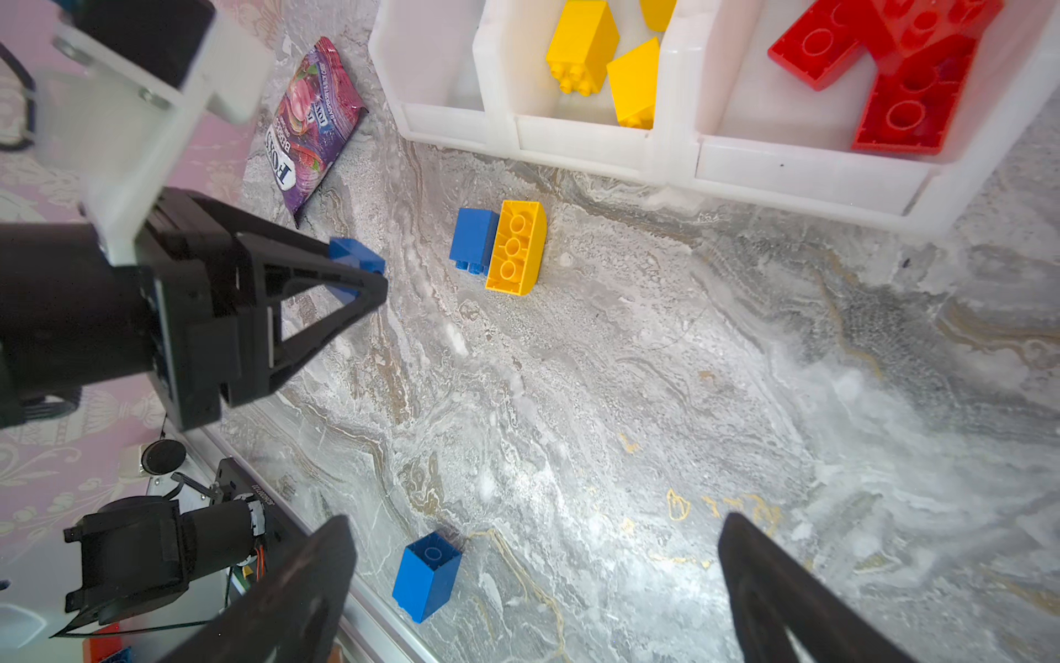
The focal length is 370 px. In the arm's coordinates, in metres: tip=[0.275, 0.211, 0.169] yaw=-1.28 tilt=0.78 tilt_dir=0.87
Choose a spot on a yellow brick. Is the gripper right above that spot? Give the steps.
Yellow brick: pixel (583, 47)
Going straight down, the gripper lands at: (652, 452)
Offset right in the image: about -0.026 m
Offset up in the image: about 0.245 m
Image right, in the arm's axes = (cos(yaw), sin(yaw)) = (cos(-1.28), sin(-1.28)) = (0.287, -0.958)
Image up, in the arm's axes = (-sin(yaw), cos(yaw)) = (0.958, 0.287)
Move = offset right * image right + offset up * image up = -0.026 * (0.287, -0.958) + 0.245 * (0.958, 0.287) = (0.227, 0.095) m
New position = tip + move = (0.275, 0.211) + (0.227, 0.095) = (0.502, 0.306) m
Distance to move = sqrt(0.227^2 + 0.095^2) = 0.246 m
Lined up (within 0.02 m)? 0.246 >= 0.02, so no
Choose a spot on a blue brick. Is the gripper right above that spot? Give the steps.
Blue brick: pixel (428, 569)
Going straight down, the gripper lands at: (652, 452)
Offset right in the image: about -0.157 m
Offset up in the image: about -0.086 m
Image right, in the arm's axes = (cos(yaw), sin(yaw)) = (cos(-1.28), sin(-1.28)) = (0.287, -0.958)
Image up, in the arm's axes = (-sin(yaw), cos(yaw)) = (0.958, 0.287)
Move = offset right * image right + offset up * image up = -0.157 * (0.287, -0.958) + (-0.086) * (0.958, 0.287) = (-0.127, 0.126) m
New position = tip + move = (0.275, 0.211) + (-0.127, 0.126) = (0.148, 0.337) m
Distance to move = sqrt((-0.127)^2 + 0.126^2) = 0.179 m
Lined up (within 0.02 m)? 0.179 >= 0.02, so no
